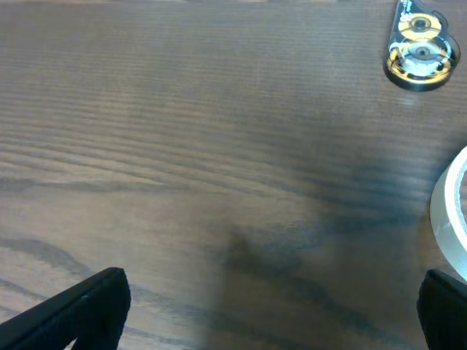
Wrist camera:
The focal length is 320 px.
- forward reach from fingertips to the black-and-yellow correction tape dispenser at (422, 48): 15.9 cm
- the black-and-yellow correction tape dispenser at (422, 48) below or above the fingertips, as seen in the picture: above
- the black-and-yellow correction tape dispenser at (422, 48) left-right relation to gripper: right
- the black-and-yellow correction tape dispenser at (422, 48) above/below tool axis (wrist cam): 5.6 cm up
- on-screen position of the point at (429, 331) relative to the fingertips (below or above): below
